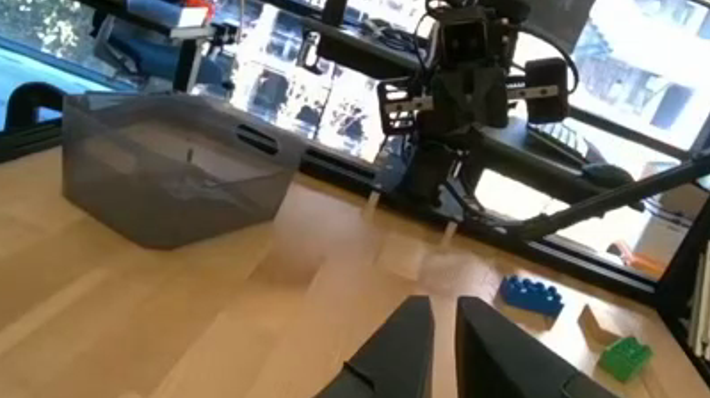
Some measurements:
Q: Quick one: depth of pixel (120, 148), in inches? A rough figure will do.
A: 19 inches
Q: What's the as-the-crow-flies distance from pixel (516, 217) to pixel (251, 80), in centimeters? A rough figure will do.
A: 308 centimeters
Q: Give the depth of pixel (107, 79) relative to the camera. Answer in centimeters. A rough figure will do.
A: 370 centimeters
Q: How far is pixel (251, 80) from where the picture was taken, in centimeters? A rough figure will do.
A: 370 centimeters
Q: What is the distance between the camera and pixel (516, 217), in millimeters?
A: 850 millimeters
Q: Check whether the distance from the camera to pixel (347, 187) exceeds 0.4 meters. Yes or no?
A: yes
